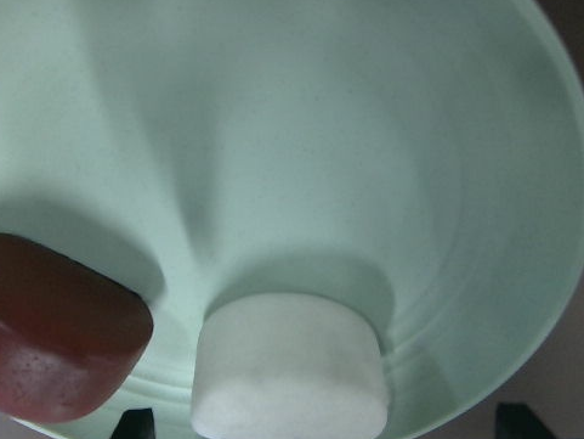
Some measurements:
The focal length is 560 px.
Question: Depth to the point at (359, 174), please. In centimetres, please.
Answer: 15.9 centimetres

Question: Depth to the point at (58, 45), please. In centimetres, please.
Answer: 13.6 centimetres

Question: Depth to the point at (579, 196), please. In centimetres, please.
Answer: 13.9 centimetres

Question: Depth to the point at (68, 388), please. In centimetres, please.
Answer: 15.5 centimetres

